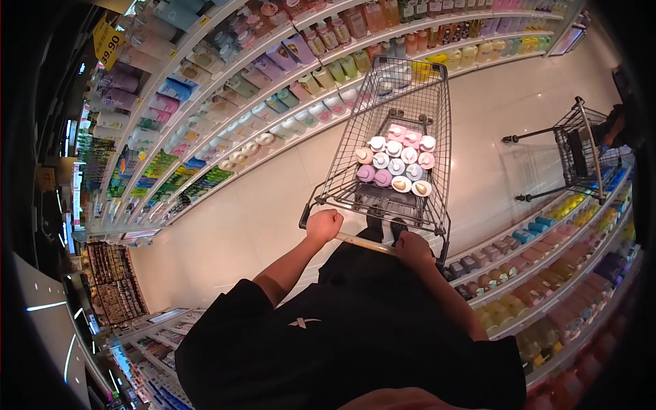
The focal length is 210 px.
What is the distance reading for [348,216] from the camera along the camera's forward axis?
75.83 inches

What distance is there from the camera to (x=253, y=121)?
4.343 feet

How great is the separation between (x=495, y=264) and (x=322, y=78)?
1.64 m

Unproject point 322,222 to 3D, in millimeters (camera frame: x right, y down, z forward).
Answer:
(-26, 84, 680)

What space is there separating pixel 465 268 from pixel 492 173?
0.85 metres

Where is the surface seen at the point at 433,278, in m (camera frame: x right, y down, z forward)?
(0.278, 0.222, 0.487)

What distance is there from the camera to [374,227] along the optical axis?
1672mm

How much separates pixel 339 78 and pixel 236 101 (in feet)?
2.20

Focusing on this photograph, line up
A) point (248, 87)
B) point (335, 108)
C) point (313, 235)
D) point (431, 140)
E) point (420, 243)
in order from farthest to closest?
point (335, 108)
point (248, 87)
point (431, 140)
point (313, 235)
point (420, 243)

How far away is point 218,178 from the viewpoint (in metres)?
2.06

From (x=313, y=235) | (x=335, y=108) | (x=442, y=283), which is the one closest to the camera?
(x=442, y=283)

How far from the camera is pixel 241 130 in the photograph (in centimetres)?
138.6

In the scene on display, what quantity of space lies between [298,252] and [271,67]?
94.1 cm

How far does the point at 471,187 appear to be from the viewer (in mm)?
1502

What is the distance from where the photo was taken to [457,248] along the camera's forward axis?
4.883ft

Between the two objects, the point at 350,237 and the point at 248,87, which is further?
the point at 248,87

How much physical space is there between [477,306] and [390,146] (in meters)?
0.91

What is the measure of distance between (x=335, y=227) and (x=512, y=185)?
5.594 ft

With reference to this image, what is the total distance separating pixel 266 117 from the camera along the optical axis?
1365 millimetres

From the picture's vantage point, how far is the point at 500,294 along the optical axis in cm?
69.9

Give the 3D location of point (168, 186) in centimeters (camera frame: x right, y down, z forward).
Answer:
(-171.2, -10.8, 173.5)

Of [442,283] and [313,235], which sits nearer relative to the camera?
[442,283]
